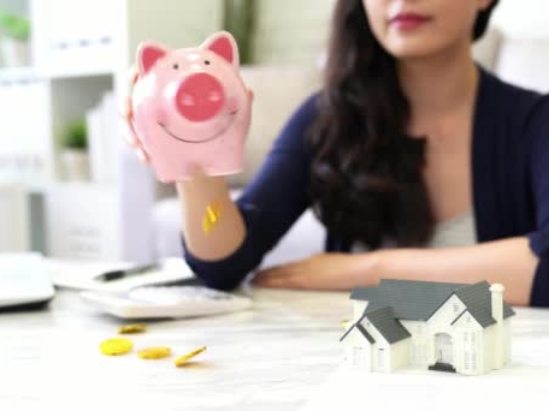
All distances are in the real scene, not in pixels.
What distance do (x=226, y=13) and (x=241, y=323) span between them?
249cm

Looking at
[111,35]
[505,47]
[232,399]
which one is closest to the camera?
[232,399]

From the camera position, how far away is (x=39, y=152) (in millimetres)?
3054

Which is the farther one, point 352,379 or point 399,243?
point 399,243

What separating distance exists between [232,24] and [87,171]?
781mm

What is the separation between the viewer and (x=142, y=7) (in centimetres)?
283

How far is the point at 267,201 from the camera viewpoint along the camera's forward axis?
1.19 meters

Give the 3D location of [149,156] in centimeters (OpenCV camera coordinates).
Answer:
(-11, -4, 72)

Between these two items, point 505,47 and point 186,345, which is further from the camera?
point 505,47

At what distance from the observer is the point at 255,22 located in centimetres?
315

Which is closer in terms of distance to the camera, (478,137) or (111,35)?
(478,137)

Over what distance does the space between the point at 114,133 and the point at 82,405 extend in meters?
2.38

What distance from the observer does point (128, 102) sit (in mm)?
711

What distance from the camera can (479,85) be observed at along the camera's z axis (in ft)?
4.13

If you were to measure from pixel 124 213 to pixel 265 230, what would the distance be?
1273mm

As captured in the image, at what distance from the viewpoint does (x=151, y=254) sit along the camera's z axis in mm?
2283

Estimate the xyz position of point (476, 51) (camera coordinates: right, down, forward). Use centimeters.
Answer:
(59, -45, 231)

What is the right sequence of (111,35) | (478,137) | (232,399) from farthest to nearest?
(111,35) > (478,137) > (232,399)

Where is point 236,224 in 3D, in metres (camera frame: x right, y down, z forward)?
(-0.05, 0.02, 1.02)

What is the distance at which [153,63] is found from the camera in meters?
0.68

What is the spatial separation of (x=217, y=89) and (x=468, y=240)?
0.66 metres

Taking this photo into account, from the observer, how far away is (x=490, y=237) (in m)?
1.19

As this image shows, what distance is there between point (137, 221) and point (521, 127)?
54.5 inches
